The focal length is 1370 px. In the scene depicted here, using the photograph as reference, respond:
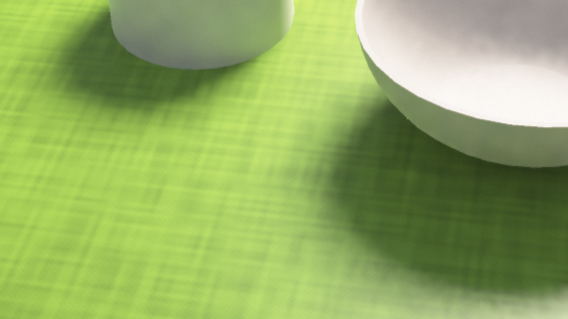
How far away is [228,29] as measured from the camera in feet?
2.207

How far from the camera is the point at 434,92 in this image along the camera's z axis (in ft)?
2.153

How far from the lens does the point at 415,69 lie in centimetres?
65.9

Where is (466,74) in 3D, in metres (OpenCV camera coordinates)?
(0.088, -0.042, 0.669)

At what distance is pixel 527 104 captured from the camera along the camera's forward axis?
0.650m

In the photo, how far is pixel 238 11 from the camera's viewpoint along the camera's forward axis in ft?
2.194

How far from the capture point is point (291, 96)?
666mm

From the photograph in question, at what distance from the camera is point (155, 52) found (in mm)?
684

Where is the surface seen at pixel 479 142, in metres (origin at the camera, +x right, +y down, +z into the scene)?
(0.082, -0.007, 0.577)

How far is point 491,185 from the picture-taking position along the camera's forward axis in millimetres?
613

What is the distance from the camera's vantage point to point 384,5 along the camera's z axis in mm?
654

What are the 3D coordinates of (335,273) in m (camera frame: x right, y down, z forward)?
(0.021, 0.048, 0.573)
